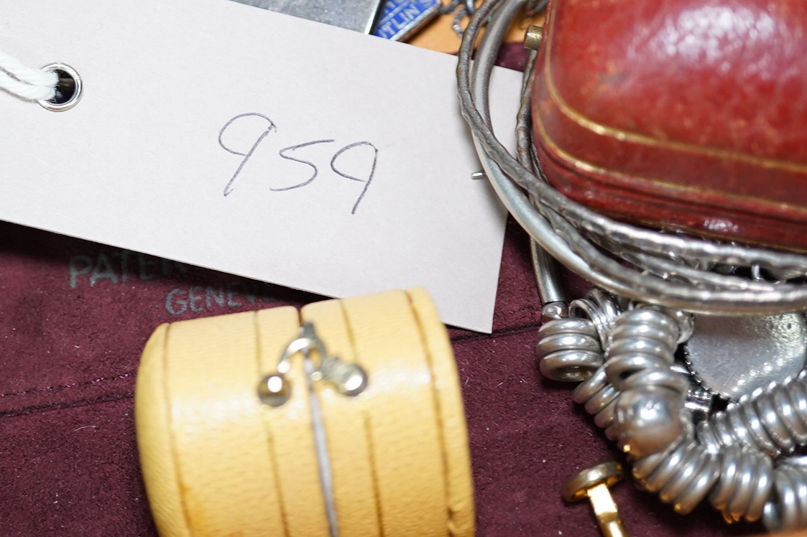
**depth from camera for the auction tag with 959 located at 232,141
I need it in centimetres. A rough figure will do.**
23

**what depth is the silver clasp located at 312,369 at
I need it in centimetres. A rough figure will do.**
20

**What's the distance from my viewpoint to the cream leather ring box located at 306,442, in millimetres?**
201

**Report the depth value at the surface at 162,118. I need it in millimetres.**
233

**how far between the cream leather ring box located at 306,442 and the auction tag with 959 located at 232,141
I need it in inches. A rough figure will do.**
2

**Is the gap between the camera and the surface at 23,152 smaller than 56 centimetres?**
yes

